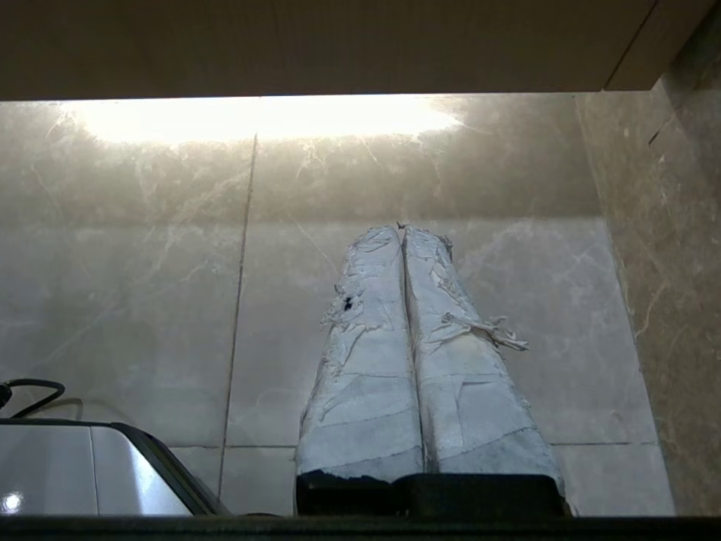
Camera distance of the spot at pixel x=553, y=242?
That's 719 mm.

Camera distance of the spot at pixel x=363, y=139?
That's 806 mm.

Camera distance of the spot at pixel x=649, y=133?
That's 627 mm.

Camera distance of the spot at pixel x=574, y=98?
That's 836 mm.

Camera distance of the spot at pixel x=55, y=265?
That's 700 mm.

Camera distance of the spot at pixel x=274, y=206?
That's 750 mm.

